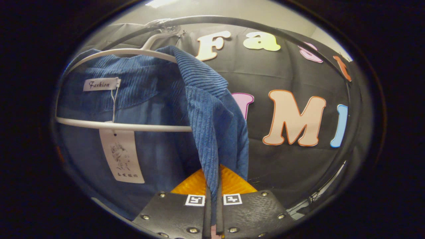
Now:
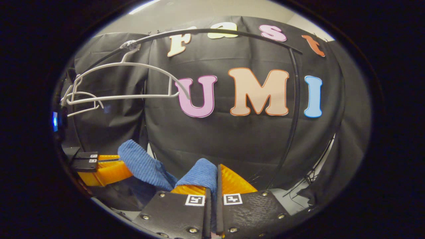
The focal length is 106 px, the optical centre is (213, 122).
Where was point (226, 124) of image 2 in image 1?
[252, 152]
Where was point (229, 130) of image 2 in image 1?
[257, 160]
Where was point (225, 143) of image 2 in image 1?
[249, 172]
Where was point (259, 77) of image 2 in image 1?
[299, 104]
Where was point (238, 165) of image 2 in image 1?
hidden
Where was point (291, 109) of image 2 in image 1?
[320, 140]
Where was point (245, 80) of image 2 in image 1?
[286, 105]
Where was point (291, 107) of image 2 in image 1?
[321, 138]
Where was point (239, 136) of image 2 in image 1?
[265, 166]
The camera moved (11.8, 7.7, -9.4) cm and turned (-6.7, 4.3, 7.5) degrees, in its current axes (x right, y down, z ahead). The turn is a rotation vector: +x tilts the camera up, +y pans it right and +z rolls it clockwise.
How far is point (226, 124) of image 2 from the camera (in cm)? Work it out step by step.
Same point in image 1: (252, 152)
Lens distortion: too large to triangulate
Depth ≈ 61.3 cm
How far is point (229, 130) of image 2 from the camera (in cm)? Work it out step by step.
Same point in image 1: (257, 160)
Lens distortion: too large to triangulate
Depth ≈ 61.4 cm
